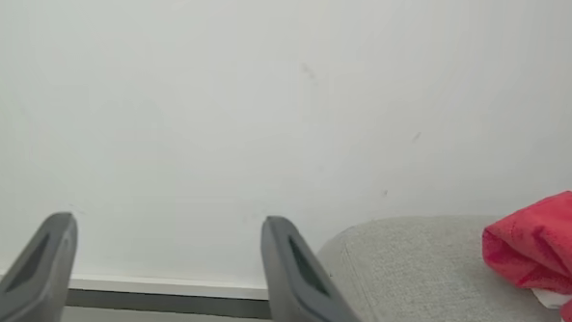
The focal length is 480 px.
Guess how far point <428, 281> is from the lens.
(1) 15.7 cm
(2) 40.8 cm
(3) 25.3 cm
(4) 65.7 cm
2
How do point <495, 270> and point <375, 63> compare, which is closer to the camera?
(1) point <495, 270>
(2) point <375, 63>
1
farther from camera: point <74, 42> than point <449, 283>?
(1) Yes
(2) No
1
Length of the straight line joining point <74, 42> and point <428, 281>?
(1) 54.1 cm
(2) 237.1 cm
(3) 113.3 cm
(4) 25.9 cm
1
